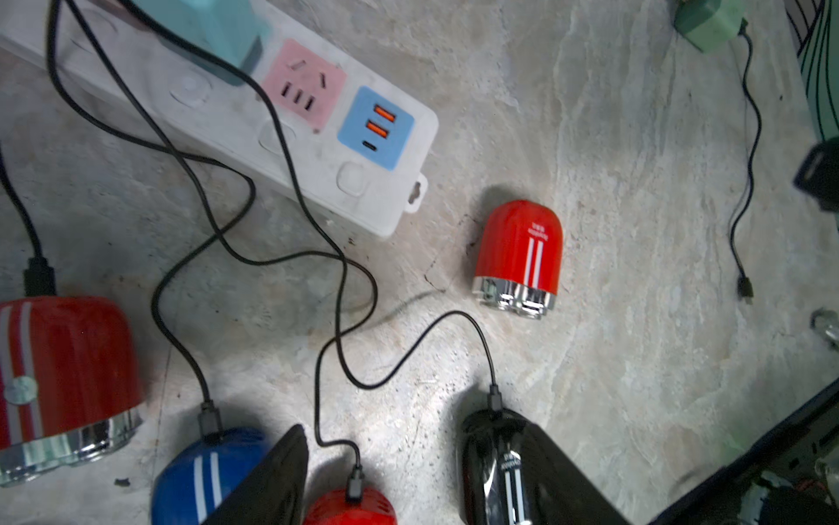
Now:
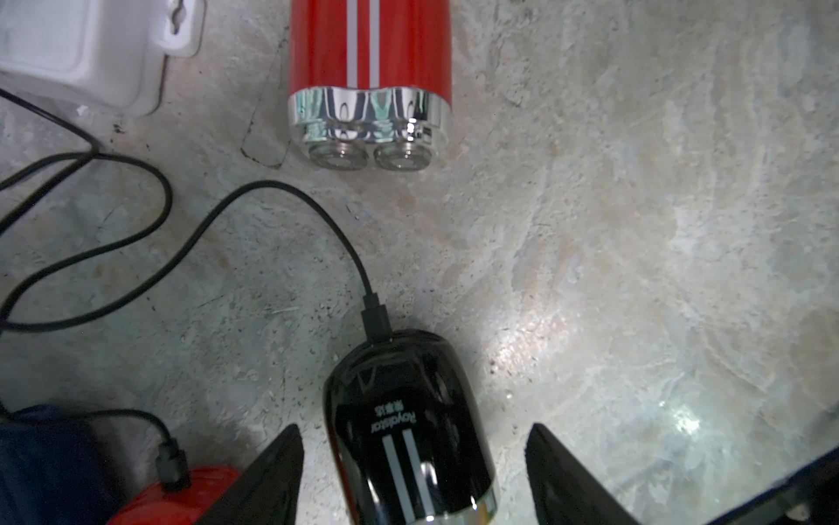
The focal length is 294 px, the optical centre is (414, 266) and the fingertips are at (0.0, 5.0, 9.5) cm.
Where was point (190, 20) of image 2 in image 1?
[421, 198]
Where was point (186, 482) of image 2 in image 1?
[361, 498]
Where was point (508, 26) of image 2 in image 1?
[569, 249]
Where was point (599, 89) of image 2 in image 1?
[602, 292]
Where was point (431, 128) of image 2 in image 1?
[546, 308]
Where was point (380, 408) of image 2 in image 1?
[506, 455]
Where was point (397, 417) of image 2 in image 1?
[513, 462]
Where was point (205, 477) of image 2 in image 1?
[370, 495]
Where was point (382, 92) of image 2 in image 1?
[536, 290]
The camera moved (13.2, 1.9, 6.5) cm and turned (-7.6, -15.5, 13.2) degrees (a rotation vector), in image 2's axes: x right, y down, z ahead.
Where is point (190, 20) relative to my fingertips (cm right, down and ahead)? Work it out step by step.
Match in image 1: (421, 198)
Lens distortion: small
With the camera's turn undone = (421, 198) rotated by (7.6, 15.5, -13.2) degrees = (482, 143)
Disparity in x = 482 - 190 = 292 px
Pixels from centre = 482 - 414 = 68 px
Depth = (focal length × move right - pixels from centre × move ahead) / disparity = (294 × 13.2 - 68 × 6.5) / 292 = (3880.8 - 442) / 292 = 3438.8 / 292 = 11.8 cm
Right of the camera ≈ -9.0 cm
Down from the camera ≈ -9.3 cm
Offset = (right, down, depth) - fingertips = (-9.0, -9.3, 11.8) - (0.0, 5.0, 9.5) = (-9.0, -14.3, 2.3) cm
Between the fingers? no
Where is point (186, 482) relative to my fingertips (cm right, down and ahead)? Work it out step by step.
Match in image 1: (361, 498)
Lens distortion: small
With the camera's turn undone = (361, 498) rotated by (7.6, 15.5, -13.2) degrees = (488, 439)
Disparity in x = 488 - 186 = 302 px
Pixels from centre = 488 - 414 = 74 px
Depth = (focal length × move right - pixels from centre × move ahead) / disparity = (294 × 13.2 - 74 × 6.5) / 302 = (3880.8 - 481) / 302 = 3399.8 / 302 = 11.3 cm
Right of the camera ≈ -8.8 cm
Down from the camera ≈ 7.8 cm
Offset = (right, down, depth) - fingertips = (-8.8, 7.8, 11.3) - (0.0, 5.0, 9.5) = (-8.8, 2.8, 1.8) cm
Between the fingers? no
